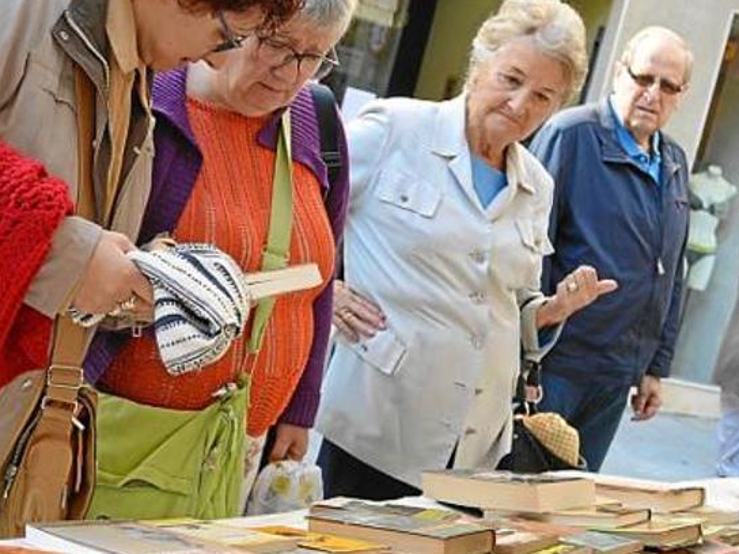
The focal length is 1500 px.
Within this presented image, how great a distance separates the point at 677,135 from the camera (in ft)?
34.0

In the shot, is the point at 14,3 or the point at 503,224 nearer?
the point at 14,3

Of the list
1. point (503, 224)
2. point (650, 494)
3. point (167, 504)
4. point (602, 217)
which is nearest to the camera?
point (167, 504)

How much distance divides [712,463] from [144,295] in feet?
24.3

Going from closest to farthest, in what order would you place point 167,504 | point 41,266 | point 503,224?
point 41,266, point 167,504, point 503,224

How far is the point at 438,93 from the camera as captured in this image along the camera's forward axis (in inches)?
373

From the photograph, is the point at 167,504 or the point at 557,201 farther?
the point at 557,201

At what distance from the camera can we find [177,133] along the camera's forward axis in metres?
2.29

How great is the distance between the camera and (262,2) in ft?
6.15

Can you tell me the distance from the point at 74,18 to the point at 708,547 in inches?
49.5

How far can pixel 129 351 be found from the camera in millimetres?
2128

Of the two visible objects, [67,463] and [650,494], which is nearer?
[67,463]

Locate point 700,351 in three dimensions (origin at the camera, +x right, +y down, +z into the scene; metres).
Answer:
(2.39, 0.54, 11.04)

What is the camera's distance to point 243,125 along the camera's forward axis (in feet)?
7.94

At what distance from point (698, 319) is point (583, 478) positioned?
873cm

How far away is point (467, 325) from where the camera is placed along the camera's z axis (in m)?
3.07

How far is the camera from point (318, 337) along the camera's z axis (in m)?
2.70

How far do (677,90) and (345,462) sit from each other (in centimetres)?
165

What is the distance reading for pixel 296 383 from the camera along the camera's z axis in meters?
2.61

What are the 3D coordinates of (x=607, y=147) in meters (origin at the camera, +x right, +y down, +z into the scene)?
(0.64, -0.35, 4.07)

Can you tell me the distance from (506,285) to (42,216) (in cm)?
163

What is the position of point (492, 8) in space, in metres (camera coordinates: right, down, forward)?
(0.77, -1.68, 9.40)

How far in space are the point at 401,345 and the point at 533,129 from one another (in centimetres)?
56
